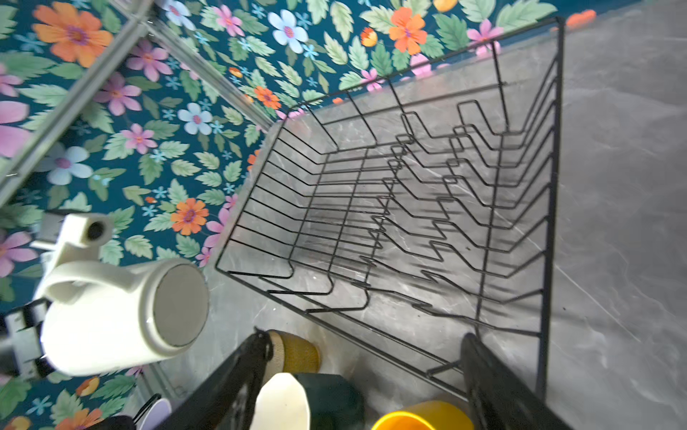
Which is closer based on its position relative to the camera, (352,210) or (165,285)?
(165,285)

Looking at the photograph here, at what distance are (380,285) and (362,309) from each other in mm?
42

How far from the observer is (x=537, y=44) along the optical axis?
0.372 metres

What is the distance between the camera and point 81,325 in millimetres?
184

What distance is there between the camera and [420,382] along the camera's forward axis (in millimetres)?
276

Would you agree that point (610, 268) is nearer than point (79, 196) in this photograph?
Yes

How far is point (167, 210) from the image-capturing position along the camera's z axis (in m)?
0.687

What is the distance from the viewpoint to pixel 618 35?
31.0 centimetres

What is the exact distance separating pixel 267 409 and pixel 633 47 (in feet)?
1.907

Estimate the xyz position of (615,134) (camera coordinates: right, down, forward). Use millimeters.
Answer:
(285, -76, 267)

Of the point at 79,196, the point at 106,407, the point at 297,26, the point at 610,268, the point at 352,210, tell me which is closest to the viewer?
the point at 610,268

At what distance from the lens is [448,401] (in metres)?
0.254

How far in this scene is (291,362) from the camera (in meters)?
0.303

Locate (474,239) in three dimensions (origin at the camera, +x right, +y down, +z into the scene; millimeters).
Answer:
(144, 38, 303)

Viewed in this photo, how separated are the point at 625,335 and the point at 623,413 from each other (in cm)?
5.6

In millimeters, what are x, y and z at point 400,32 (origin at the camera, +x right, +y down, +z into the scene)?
(78, -319, 467)

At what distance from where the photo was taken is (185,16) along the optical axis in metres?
0.594

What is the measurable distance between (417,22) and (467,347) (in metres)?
0.517

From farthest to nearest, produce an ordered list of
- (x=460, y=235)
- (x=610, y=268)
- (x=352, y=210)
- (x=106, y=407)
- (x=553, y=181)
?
(x=106, y=407) > (x=352, y=210) > (x=460, y=235) > (x=610, y=268) > (x=553, y=181)

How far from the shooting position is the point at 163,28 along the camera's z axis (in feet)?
2.092

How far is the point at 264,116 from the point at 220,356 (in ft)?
2.301

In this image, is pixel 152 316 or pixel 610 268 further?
pixel 610 268

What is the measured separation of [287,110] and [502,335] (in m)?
0.790
